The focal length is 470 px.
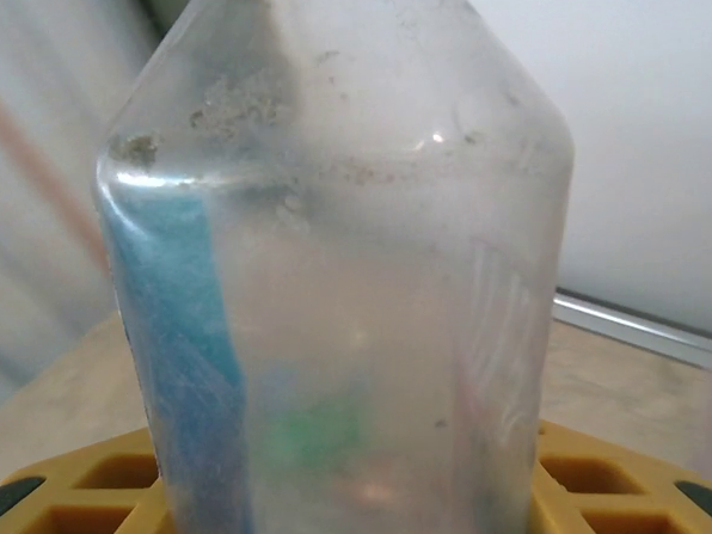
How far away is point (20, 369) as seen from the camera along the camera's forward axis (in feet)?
2.564

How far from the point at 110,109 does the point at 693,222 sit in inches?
33.32

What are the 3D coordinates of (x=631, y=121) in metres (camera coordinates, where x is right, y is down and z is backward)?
(0.278, -0.147, -0.468)

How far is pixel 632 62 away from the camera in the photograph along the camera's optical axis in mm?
432

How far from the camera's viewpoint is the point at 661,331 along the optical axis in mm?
545

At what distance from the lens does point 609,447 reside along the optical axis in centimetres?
7.3

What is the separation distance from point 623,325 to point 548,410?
0.148 meters

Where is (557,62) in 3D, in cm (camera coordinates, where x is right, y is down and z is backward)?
(20.5, -20.9, -47.3)

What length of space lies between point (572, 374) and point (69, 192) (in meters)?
0.789

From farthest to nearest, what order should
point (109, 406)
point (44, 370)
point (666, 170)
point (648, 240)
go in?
point (44, 370)
point (109, 406)
point (648, 240)
point (666, 170)

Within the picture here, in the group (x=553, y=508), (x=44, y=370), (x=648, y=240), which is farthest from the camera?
(x=44, y=370)

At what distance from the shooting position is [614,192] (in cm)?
53.2

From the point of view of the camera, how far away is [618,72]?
1.459 feet

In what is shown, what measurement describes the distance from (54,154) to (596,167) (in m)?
0.776

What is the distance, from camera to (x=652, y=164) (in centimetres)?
48.4

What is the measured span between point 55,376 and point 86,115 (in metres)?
0.417

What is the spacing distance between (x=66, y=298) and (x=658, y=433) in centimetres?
87.7

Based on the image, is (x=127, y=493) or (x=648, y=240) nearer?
(x=127, y=493)

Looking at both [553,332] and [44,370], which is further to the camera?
[44,370]

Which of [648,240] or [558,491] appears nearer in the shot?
[558,491]

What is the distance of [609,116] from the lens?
18.83 inches

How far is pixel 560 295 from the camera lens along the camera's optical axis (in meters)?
0.616

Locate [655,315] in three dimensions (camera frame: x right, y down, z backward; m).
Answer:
(0.383, 0.062, -0.600)
